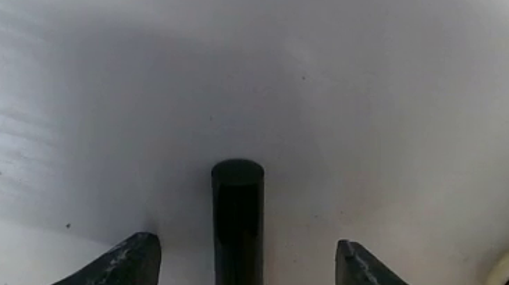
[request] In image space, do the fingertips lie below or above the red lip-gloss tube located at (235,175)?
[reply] below
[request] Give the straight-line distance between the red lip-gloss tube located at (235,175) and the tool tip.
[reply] around 0.024 m
